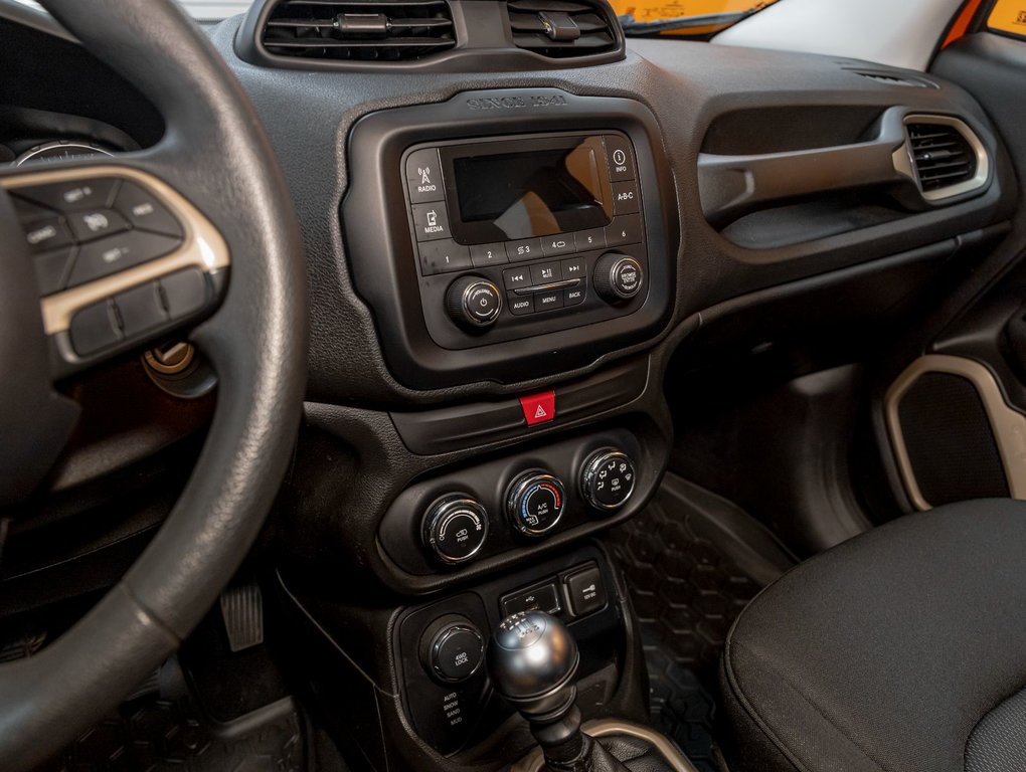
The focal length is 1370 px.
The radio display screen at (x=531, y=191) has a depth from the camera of 94.7 centimeters.
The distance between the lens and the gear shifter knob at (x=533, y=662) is 88.8 centimeters.
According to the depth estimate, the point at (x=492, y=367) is 93.1 centimeters from the camera.
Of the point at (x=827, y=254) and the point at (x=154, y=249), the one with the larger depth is the point at (x=827, y=254).
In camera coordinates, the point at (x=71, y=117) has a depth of 89.3 centimeters.
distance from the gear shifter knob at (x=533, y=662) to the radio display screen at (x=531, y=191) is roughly 31.9 centimeters
